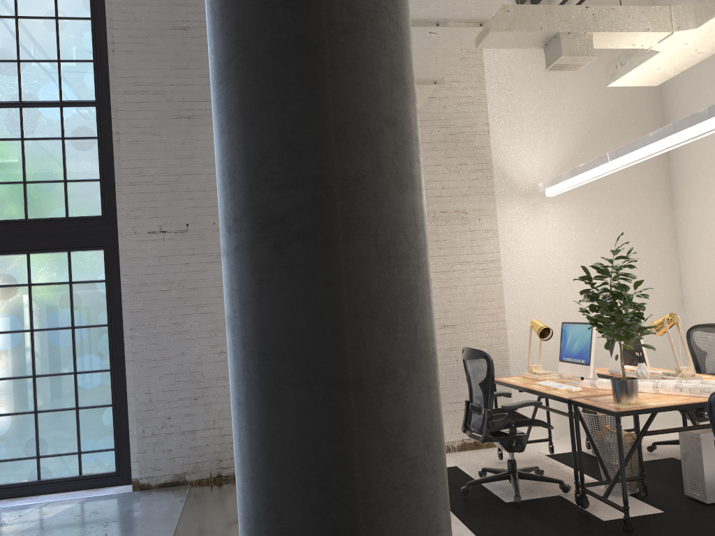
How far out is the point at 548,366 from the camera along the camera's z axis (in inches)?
244

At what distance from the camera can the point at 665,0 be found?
6462mm

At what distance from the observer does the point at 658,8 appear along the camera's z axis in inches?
158

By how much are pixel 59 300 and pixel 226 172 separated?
4.99 metres

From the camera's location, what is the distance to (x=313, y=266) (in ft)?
4.37

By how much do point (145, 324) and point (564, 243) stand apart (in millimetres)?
4159

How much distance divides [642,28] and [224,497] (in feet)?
15.2

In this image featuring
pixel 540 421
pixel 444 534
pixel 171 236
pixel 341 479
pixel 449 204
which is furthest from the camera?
pixel 449 204

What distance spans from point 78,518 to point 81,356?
1.55 meters

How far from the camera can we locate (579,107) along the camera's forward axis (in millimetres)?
6439

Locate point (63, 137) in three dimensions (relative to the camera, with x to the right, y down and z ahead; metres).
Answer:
(-2.78, -1.33, 5.86)

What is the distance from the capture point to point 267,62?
1.37 meters

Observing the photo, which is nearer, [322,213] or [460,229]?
[322,213]

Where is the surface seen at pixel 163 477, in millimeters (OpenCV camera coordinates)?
(-1735, 1781, 5525)

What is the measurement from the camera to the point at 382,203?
138cm

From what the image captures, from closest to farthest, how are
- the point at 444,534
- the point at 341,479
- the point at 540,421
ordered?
1. the point at 341,479
2. the point at 444,534
3. the point at 540,421

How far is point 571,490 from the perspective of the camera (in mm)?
4583

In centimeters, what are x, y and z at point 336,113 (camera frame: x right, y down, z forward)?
(-5, -36, 135)

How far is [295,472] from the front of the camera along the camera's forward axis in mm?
1327

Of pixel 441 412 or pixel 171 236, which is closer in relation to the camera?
pixel 441 412

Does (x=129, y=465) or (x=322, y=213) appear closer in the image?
(x=322, y=213)

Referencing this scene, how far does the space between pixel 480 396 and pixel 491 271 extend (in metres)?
1.87

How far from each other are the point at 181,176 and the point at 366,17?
4.63 m
